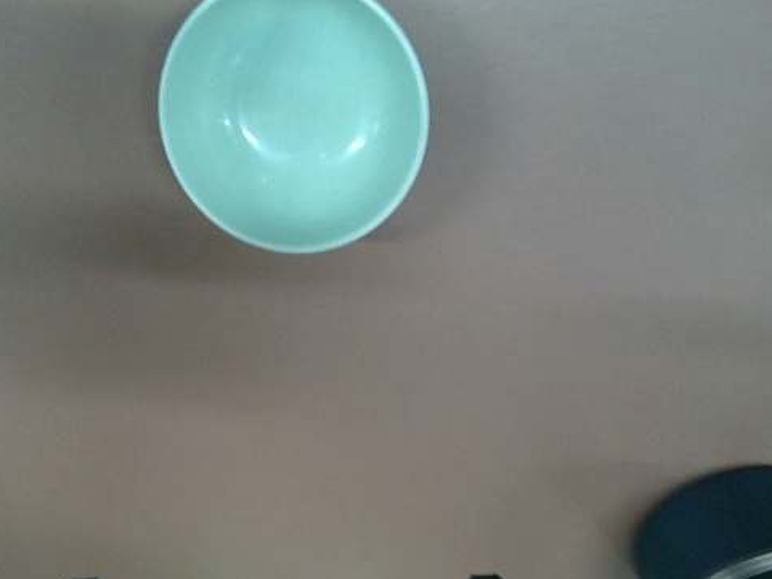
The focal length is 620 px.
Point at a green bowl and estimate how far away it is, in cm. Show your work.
Location: (296, 103)
Edges: (159, 112), (427, 112)
Apparent size = 427 - 159 = 268 px
Real size ≈ 14.0 cm
Distance = focal length * real size / apparent size = 620 * 14.0 / 268 = 32.4 cm
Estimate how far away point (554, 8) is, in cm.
31.3
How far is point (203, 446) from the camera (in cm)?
48.8
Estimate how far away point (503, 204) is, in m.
0.369
